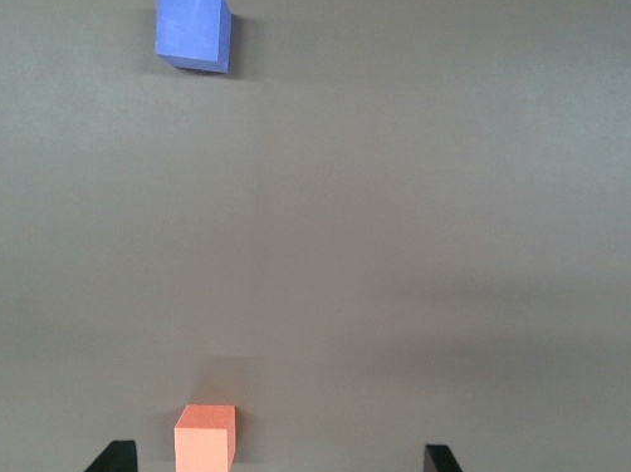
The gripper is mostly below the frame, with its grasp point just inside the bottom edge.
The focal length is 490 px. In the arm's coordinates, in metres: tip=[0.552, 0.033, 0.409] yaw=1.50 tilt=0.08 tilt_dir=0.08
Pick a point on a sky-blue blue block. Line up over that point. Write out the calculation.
Sky-blue blue block: pixel (192, 18)
Spot straight below the gripper: (300, 259)
Offset right in the image ≈ -0.096 m
Offset up in the image ≈ 0.243 m
Image right, in the arm's axes = (cos(yaw), sin(yaw)) = (cos(1.50), sin(1.50)) = (0.071, 0.997)
Image up, in the arm's axes = (-sin(yaw), cos(yaw)) = (-0.997, 0.071)
Move = offset right × image right + offset up × image up = -0.096 × (0.071, 0.997) + 0.243 × (-0.997, 0.071) = (-0.249, -0.078) m
Goal = tip + move = (0.552, 0.033) + (-0.249, -0.078) = (0.303, -0.045) m
Distance to move = √((-0.249)² + (-0.078)²) = 0.261 m
Lined up to begin with (within 0.02 m)? 0.261 ≥ 0.02, so no
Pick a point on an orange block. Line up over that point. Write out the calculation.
Orange block: pixel (206, 426)
Spot straight below the gripper: (300, 259)
Offset right in the image ≈ -0.110 m
Offset up in the image ≈ -0.187 m
Image right, in the arm's axes = (cos(yaw), sin(yaw)) = (cos(1.50), sin(1.50)) = (0.071, 0.997)
Image up, in the arm's axes = (-sin(yaw), cos(yaw)) = (-0.997, 0.071)
Move = offset right × image right + offset up × image up = -0.110 × (0.071, 0.997) + (-0.187) × (-0.997, 0.071) = (0.179, -0.123) m
Goal = tip + move = (0.552, 0.033) + (0.179, -0.123) = (0.731, -0.090) m
Distance to move = √(0.179² + (-0.123)²) = 0.217 m
Lined up to begin with (within 0.02 m)? 0.217 ≥ 0.02, so no
